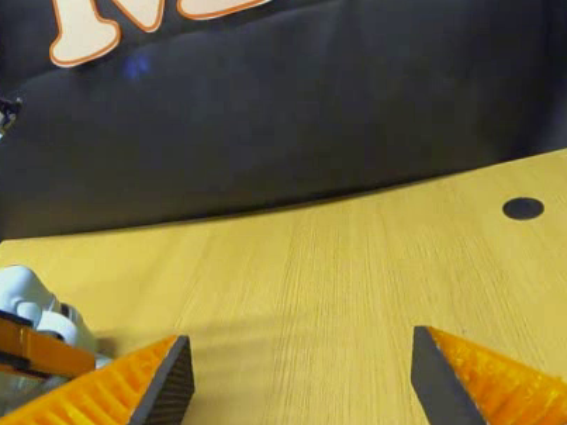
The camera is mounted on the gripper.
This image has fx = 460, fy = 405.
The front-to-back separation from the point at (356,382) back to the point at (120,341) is 0.126 m.
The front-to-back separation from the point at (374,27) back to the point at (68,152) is 0.130 m.
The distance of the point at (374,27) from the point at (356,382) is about 0.504 m.
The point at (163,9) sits 0.560 m from the camera.
